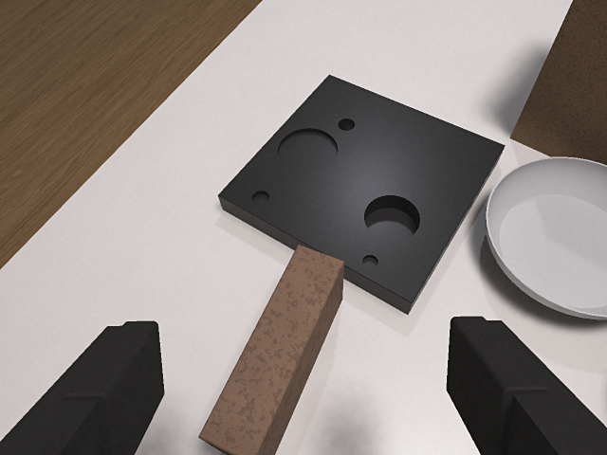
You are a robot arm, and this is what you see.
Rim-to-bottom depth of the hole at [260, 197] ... 0.4 centimeters
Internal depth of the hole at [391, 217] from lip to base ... 1.6 centimeters
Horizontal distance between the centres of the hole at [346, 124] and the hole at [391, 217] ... 9.2 centimeters
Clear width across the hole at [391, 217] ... 3.8 centimeters
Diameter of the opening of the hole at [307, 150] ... 4.6 centimeters
